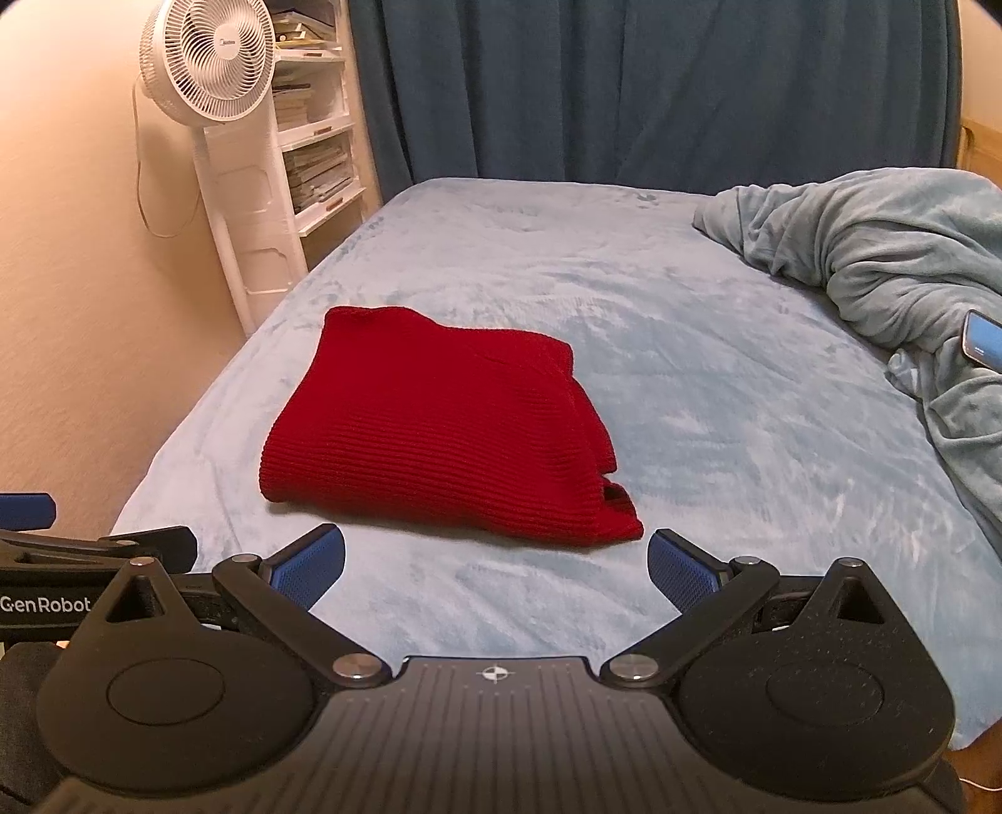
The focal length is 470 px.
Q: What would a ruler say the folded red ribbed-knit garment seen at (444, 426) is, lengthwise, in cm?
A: 30.3
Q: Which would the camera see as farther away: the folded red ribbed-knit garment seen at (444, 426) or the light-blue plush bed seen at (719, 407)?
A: light-blue plush bed
